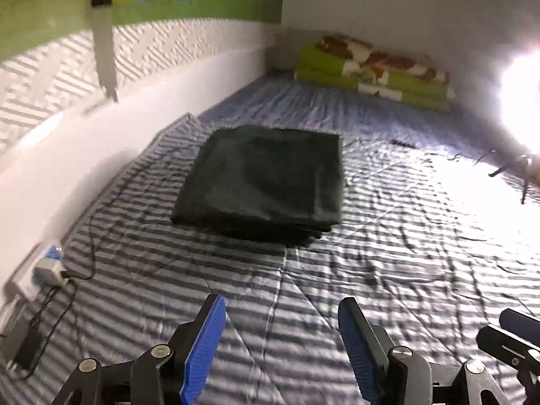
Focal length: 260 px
Side to side, the width of the dark garment seen at (255, 182) is about 23.3 cm.
The image puts the dark garment seen at (255, 182) at a depth of 37.8 cm.
